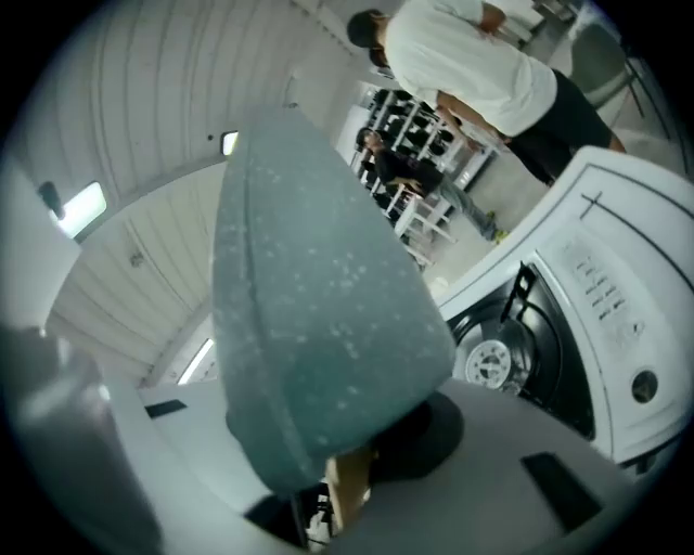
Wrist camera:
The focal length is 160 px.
<question>Calculate the distance from the surface at (420, 191) to the surface at (492, 215). In m, please.</question>
<answer>1.02</answer>
<question>quick q: the surface at (390, 141) farther from cam than the surface at (420, 191)?</question>
<answer>yes</answer>
<question>how far away is the surface at (200, 233) from the camera in this shot
In m, please.</question>
<answer>1.55</answer>
<question>The surface at (388, 191) is further than the surface at (492, 215) by how much? In m, please.</question>
<answer>1.34</answer>
<question>Next, the distance between the surface at (419, 186) and the surface at (489, 231). In m, please.</question>
<answer>0.89</answer>
<question>I need to know: is the surface at (419, 186) over 2 m from the camera?</question>
<answer>no</answer>
